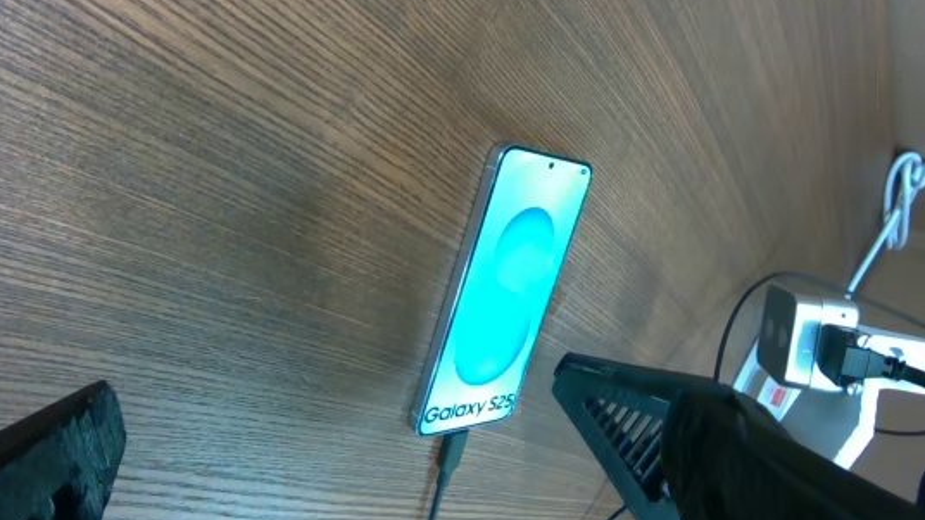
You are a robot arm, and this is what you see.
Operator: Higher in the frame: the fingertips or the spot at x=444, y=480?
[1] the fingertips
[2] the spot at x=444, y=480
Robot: [1]
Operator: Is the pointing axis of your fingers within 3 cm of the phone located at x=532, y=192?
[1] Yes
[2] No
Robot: [2]
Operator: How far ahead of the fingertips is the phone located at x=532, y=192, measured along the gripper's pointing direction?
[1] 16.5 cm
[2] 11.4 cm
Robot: [1]
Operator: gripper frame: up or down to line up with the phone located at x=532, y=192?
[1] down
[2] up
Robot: [1]
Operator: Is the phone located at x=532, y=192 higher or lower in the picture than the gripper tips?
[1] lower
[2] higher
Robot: [2]
